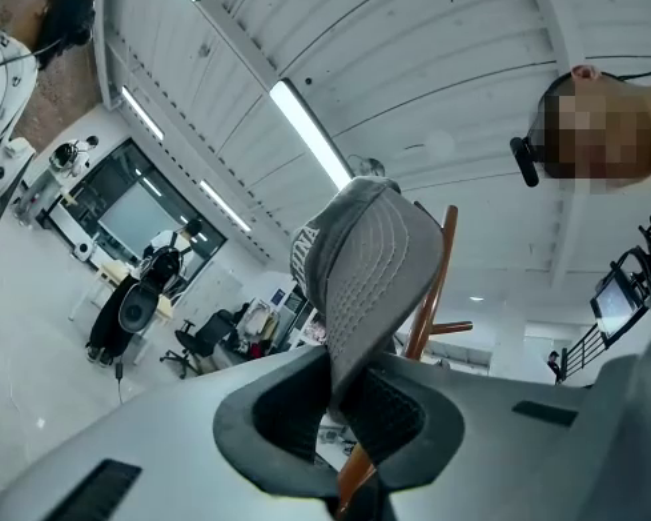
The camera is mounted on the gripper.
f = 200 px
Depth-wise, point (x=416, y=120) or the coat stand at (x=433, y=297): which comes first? coat stand at (x=433, y=297)
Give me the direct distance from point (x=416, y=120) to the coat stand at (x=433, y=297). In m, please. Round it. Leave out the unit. 1.5
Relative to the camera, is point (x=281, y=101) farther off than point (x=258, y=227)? No.
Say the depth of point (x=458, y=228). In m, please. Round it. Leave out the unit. 1.8
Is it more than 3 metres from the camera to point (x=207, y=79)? No.
